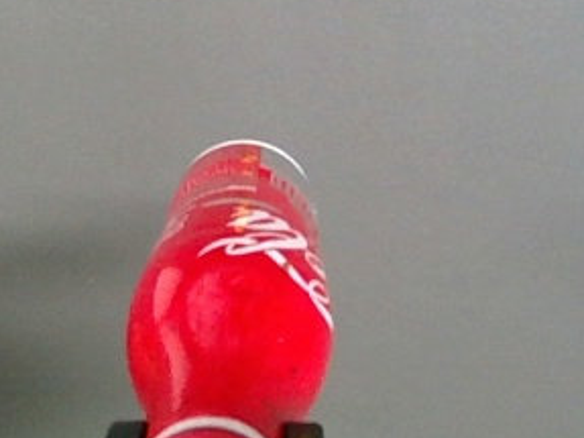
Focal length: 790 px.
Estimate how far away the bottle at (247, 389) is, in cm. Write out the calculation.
Real size: about 4.1 cm
Edge pixels: (128, 362), (313, 404)
Apparent size = sqrt((313 - 128)^2 + (404 - 362)^2) = 190 px
Distance from the camera = focal length * real size / apparent size = 790 * 4.1 / 190 = 17.0 cm
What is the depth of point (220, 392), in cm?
15.4
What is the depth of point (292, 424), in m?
0.146
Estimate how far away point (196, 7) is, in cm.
56.2
